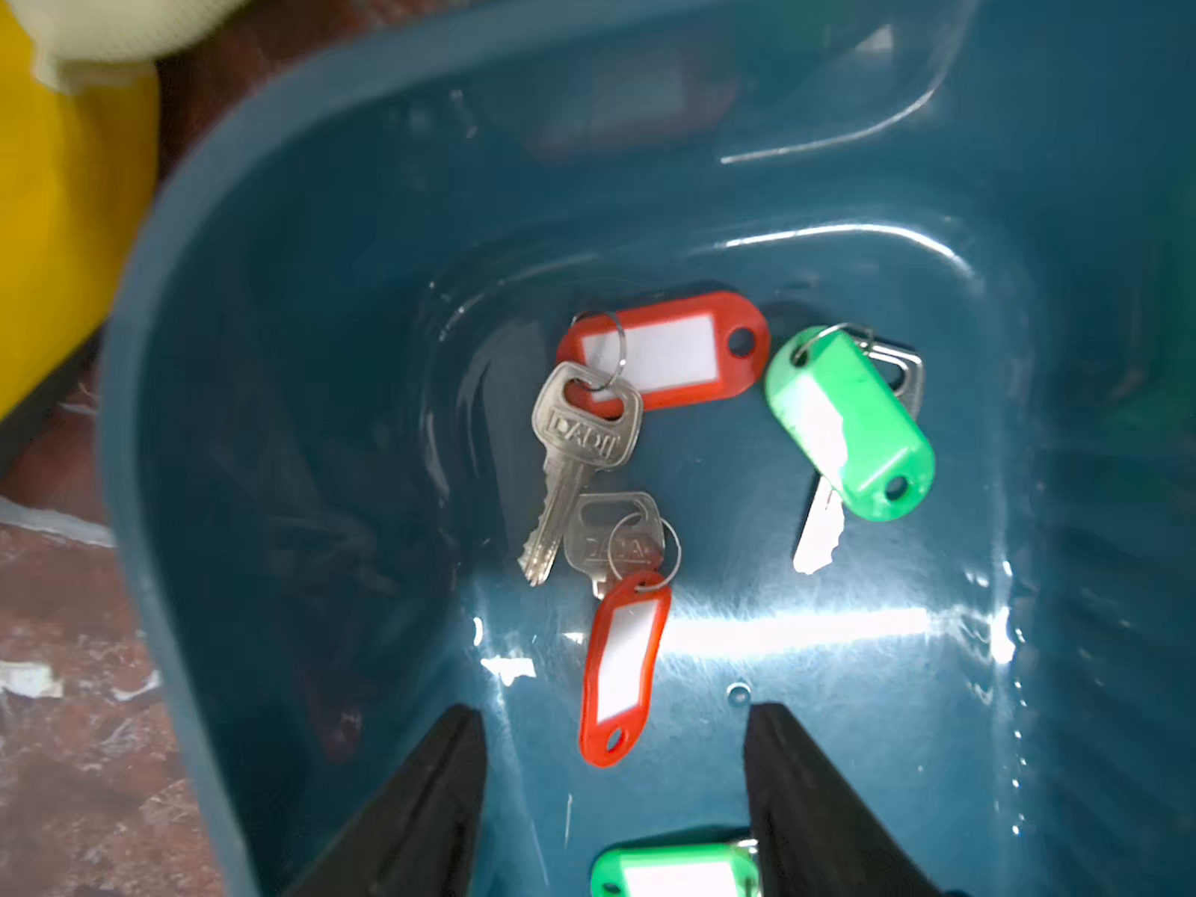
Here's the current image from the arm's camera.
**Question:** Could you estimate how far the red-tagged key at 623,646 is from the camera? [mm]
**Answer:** 121

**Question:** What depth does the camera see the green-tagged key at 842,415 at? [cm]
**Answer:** 10.8

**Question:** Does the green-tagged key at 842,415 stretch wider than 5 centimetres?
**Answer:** nope

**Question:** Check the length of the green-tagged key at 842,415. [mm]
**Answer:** 45

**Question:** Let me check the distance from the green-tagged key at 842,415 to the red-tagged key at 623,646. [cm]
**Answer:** 7.0

